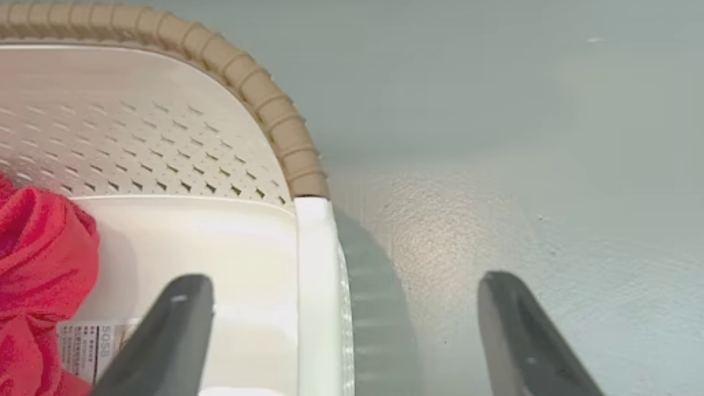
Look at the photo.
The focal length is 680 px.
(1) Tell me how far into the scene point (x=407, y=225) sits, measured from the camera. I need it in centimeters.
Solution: 31.7 cm.
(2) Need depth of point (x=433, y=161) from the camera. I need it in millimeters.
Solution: 321 mm.
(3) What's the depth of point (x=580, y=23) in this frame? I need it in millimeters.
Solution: 321 mm.
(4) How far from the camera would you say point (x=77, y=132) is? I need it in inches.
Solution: 10.4 in.
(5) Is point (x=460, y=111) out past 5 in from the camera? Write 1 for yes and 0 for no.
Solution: 1
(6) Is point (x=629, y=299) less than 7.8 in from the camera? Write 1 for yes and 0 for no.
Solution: 0
